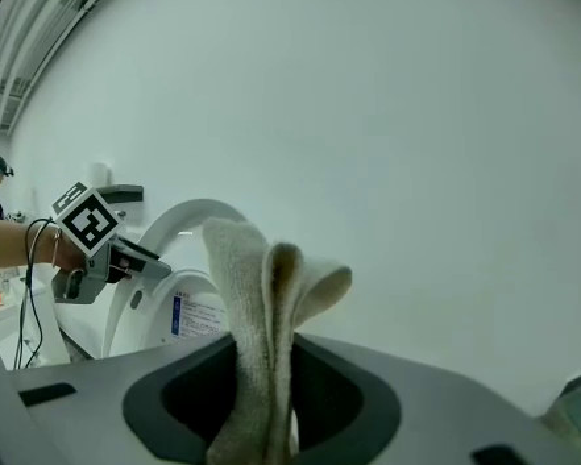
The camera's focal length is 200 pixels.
**Please give distance of pixel x=302, y=103 from pixel x=391, y=156. I need it in cm.**
22.7 cm.

**Which one is closer up, pixel x=240, y=328 or pixel x=355, y=256?**
Pixel x=240, y=328.

**what depth is pixel x=214, y=319 at
I need it in cm.**
31.8 cm.

**Depth ordering question: pixel x=391, y=156 in front of pixel x=135, y=135 relative to the camera? Return a boolean.**
True

**For this image, determine the depth of pixel x=302, y=103. I need it in cm.**
41.0 cm.

**Checking: how far is pixel x=254, y=200 from my camera right now (cm)?**
45.4 cm.

